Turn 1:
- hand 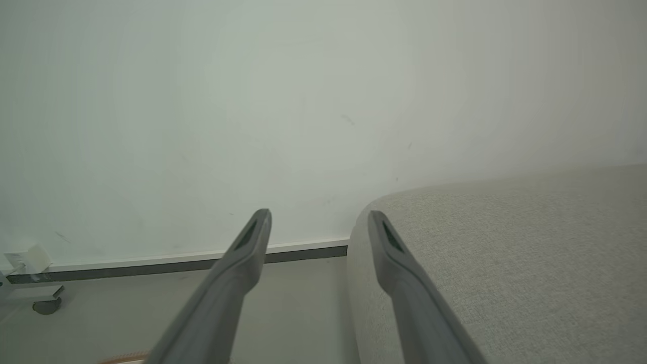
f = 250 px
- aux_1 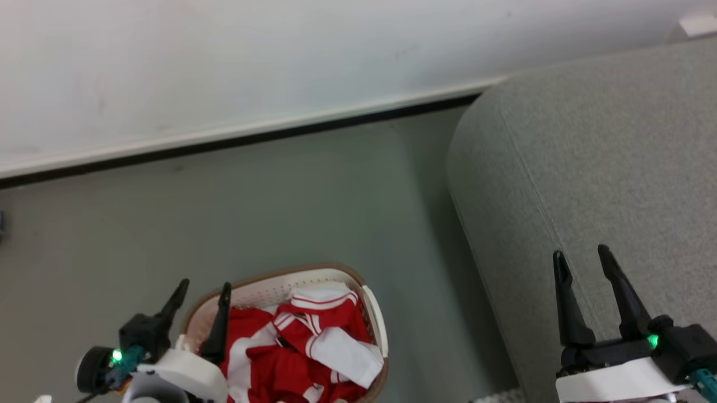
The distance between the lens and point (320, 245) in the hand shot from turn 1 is 0.77 m.
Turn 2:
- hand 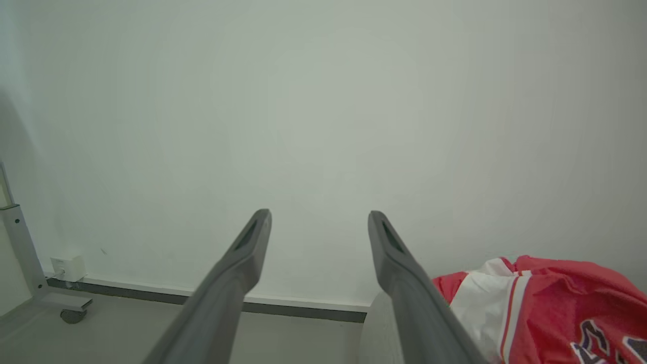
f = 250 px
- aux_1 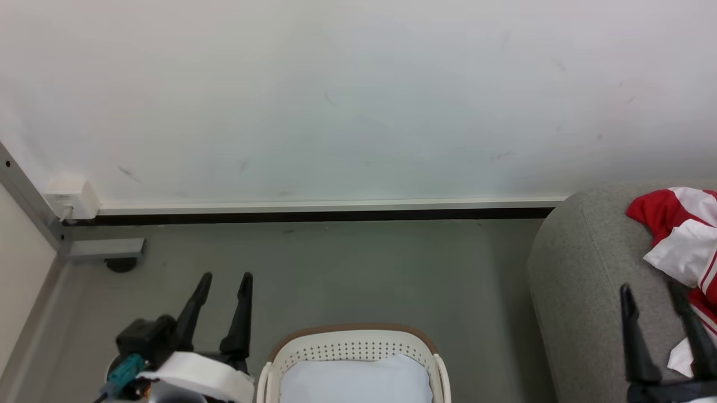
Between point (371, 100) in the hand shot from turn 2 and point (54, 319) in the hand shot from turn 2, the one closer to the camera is point (371, 100) in the hand shot from turn 2.
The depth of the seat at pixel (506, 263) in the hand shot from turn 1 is 0.25 m.
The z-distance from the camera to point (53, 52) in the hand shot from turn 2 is 0.63 m.
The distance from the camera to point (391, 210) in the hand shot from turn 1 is 0.40 m.
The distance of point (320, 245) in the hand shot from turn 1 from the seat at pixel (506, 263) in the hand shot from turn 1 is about 0.56 m.
